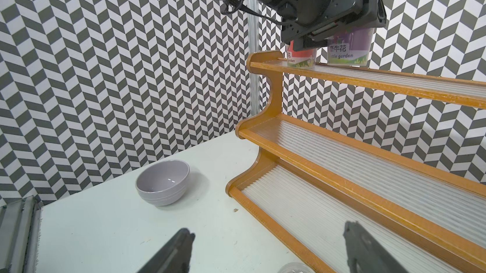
Say how far the tool tip is from the purple-labelled seed container located at (349,49). A rough figure will do.
23 cm.

Suppose you drive the end effector forward by 10 cm. Would you still come up short of the red-labelled container located at (300,58)? Reply YES or NO.
YES.

wrist cam: the red-labelled container located at (300,58) above or below the jaws' center line, how far
A rough figure will do.
Up: 3 cm.

teleop check: sideways distance from claw to the red-labelled container located at (300,58)? A rough figure will do.
Right: 7 cm.

